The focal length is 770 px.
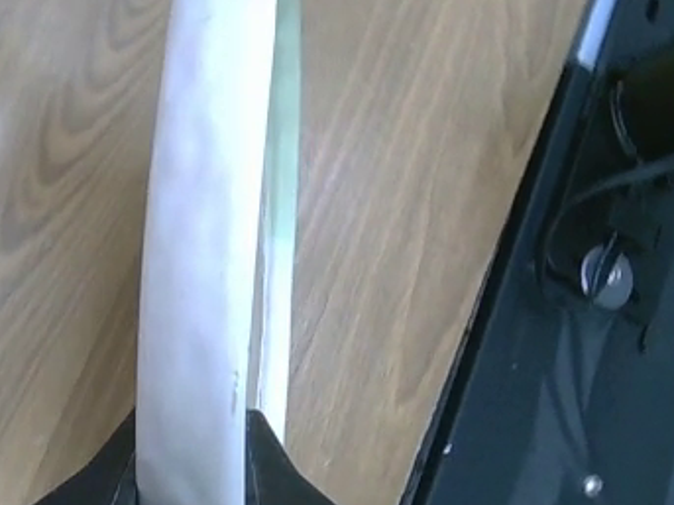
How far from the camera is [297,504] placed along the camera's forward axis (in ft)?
0.301

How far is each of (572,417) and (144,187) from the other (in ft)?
0.725

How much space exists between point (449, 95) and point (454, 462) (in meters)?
0.166

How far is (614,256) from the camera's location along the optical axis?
38.4 cm

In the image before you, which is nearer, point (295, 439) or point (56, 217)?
point (56, 217)

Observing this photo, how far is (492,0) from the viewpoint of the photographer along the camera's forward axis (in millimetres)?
391

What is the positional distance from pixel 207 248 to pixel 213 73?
2.2 centimetres

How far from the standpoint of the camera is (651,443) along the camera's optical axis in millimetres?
383

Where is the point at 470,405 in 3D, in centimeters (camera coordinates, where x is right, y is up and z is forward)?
(5.8, -6.8, 34.4)

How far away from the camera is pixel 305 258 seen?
32.0 centimetres

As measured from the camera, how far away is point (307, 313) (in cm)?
31.6

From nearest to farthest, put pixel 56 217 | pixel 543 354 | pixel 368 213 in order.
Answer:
pixel 56 217
pixel 368 213
pixel 543 354

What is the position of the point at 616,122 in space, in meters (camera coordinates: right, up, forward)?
(0.131, 0.060, 0.393)

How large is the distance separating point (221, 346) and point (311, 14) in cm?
27.8

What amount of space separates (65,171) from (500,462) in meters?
0.222

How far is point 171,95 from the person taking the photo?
0.319 feet

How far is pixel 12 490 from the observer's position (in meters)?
0.251

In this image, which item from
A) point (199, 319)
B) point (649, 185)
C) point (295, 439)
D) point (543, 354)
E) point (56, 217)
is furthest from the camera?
point (649, 185)

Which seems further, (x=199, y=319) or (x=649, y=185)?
(x=649, y=185)

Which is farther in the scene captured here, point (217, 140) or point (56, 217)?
point (56, 217)

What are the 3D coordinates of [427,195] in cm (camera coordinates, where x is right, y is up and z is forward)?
(3.9, 2.4, 35.3)

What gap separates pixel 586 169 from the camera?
0.389 metres
